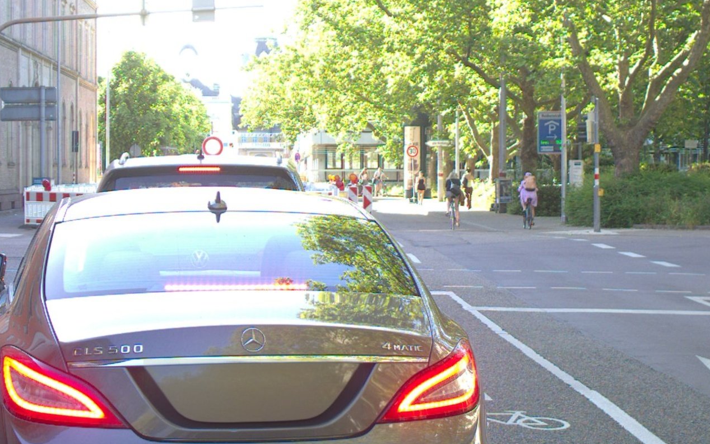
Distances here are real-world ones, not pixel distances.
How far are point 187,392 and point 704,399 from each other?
755cm

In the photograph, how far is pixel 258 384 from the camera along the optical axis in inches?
243

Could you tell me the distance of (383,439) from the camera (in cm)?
619

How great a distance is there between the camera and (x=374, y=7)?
237 feet

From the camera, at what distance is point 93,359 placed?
242 inches

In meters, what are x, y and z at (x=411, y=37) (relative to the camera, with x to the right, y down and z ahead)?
(2.20, -7.12, 74.55)

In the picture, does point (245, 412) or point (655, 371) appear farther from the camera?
point (655, 371)

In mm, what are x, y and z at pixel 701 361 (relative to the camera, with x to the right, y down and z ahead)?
(2860, 1143, 15995)

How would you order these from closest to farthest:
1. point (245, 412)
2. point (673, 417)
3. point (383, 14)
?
point (245, 412) < point (673, 417) < point (383, 14)

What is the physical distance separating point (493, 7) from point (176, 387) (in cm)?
6109

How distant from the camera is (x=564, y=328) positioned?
19.3m

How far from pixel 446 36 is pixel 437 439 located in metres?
62.8

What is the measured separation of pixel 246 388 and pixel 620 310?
51.5 feet

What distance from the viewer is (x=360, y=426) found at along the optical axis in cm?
628

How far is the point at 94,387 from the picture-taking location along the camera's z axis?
619 cm

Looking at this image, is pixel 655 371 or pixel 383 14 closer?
pixel 655 371

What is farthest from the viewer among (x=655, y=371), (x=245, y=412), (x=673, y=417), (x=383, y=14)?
(x=383, y=14)

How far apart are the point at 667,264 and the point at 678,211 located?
1952 cm

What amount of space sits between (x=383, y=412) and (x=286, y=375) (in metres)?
0.34

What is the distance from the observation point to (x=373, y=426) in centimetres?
623

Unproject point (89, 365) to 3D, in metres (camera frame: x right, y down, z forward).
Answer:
(-0.85, 0.46, 6.13)

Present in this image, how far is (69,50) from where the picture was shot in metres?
76.8
